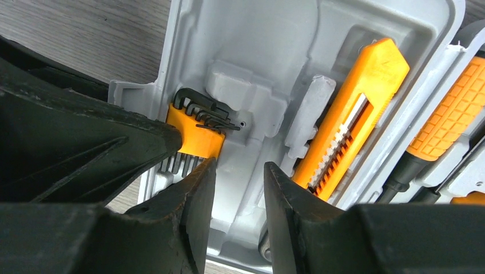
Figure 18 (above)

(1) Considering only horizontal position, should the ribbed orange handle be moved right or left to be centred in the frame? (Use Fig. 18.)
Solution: Left
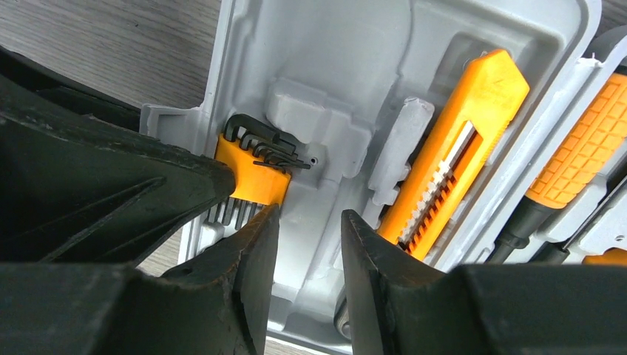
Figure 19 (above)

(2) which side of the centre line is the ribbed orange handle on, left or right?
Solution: Right
